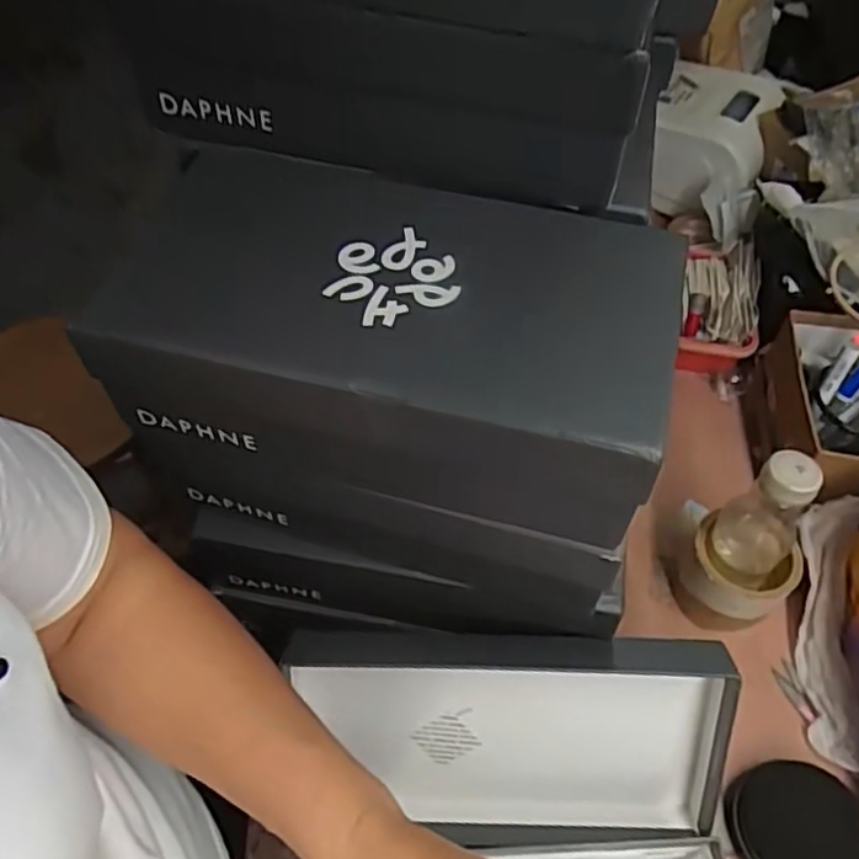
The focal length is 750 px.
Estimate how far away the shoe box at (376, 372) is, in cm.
43.0
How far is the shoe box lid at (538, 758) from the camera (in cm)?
53.7
